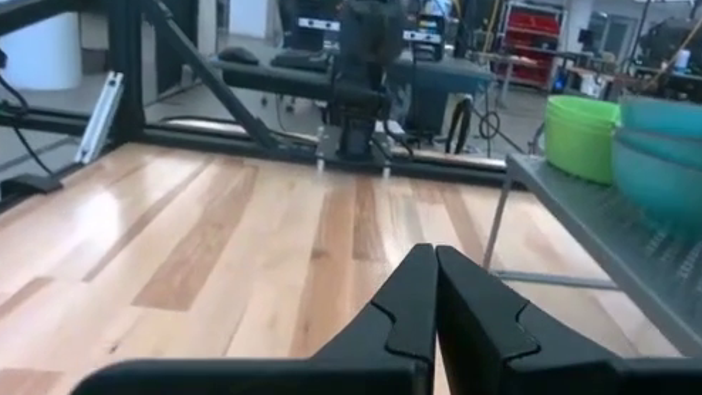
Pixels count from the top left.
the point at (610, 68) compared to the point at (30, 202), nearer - The point at (30, 202)
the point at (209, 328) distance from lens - 37.2cm
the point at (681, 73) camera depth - 337.9cm
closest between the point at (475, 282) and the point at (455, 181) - The point at (475, 282)
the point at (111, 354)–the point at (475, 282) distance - 33.1cm
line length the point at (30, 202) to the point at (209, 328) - 30.3cm
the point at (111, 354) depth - 33.7cm
